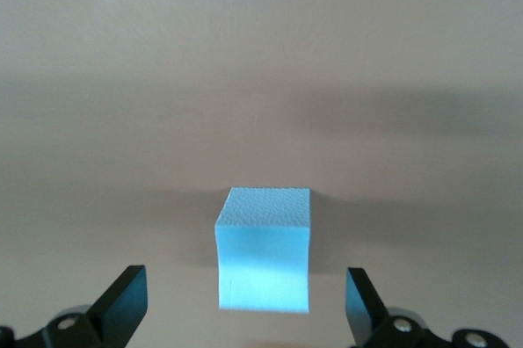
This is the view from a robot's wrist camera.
State the up/down offset of the blue block from the gripper's pointing line in the gripper's own frame. Round it.
1 cm up.
how far in front of the tool tip is the blue block, along the approach
Round it.
About 4 cm.
